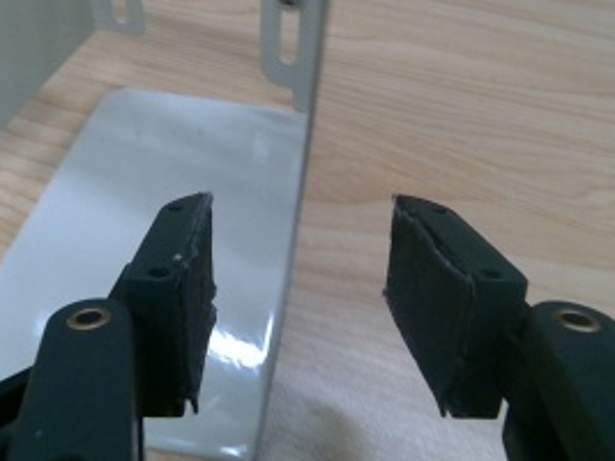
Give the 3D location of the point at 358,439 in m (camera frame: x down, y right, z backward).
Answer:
(0.051, 0.012, -0.124)

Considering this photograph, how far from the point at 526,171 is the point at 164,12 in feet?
0.618

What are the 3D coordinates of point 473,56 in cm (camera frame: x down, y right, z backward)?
(-8.4, 7.9, -24.7)

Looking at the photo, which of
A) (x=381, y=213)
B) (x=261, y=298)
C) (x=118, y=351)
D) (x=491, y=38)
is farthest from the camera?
(x=491, y=38)

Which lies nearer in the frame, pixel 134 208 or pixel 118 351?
pixel 118 351

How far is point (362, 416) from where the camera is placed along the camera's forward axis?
128 mm

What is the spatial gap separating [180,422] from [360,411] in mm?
45

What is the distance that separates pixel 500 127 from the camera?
0.212 meters

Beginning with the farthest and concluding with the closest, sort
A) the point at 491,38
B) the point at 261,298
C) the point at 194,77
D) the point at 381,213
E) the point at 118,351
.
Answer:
the point at 491,38 → the point at 194,77 → the point at 381,213 → the point at 261,298 → the point at 118,351

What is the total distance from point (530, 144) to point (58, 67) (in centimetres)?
19.4

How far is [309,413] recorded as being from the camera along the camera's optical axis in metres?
0.127

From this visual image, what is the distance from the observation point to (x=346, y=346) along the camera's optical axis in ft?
0.459

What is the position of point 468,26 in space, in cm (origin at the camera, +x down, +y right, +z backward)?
(-10.7, 8.4, -26.8)

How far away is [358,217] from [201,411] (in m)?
0.081

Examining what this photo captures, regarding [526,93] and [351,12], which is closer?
[526,93]

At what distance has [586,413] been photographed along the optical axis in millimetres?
55

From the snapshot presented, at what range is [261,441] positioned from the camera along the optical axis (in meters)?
0.121

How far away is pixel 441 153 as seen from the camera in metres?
0.198

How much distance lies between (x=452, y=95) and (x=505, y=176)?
0.168 ft

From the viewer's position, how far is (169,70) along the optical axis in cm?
21.7

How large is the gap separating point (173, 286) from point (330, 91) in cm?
16.3

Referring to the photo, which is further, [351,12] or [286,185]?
[351,12]

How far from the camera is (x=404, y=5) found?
277 millimetres
